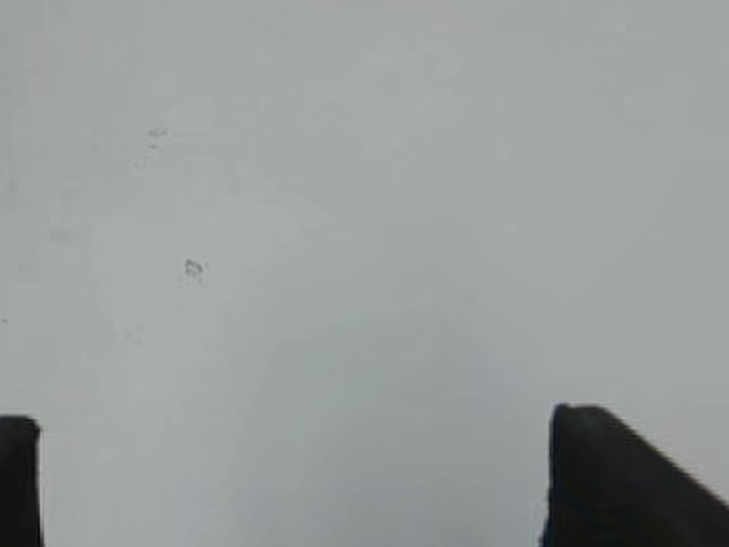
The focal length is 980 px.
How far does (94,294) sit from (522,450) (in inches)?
7.35

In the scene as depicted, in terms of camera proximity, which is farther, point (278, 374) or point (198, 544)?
point (278, 374)

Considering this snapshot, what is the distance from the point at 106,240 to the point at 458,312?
0.157 meters

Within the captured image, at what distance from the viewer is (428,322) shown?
0.417m

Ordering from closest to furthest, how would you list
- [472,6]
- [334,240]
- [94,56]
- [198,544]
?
1. [198,544]
2. [334,240]
3. [94,56]
4. [472,6]

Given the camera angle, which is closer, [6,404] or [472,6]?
[6,404]

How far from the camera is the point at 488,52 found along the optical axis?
1.723 feet

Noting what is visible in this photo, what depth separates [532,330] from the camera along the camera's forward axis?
420mm

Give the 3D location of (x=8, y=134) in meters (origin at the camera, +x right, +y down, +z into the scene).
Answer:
(-0.169, -0.066, 0.459)

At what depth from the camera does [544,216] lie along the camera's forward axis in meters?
0.459

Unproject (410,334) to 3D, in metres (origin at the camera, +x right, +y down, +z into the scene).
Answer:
(0.019, 0.026, 0.413)

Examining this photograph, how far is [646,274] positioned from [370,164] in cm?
13.5

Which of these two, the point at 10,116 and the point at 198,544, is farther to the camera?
the point at 10,116

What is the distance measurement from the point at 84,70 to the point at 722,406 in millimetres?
335

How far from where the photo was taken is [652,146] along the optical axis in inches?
19.41

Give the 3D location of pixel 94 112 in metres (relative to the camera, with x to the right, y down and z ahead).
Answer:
(-0.132, -0.079, 0.473)

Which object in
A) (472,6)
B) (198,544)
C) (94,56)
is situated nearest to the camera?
(198,544)

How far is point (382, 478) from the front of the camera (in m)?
0.372

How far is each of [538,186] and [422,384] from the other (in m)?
0.127

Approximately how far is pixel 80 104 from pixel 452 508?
26.5cm

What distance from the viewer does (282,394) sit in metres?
0.389

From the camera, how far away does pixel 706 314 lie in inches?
17.07

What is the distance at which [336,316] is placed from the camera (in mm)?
415
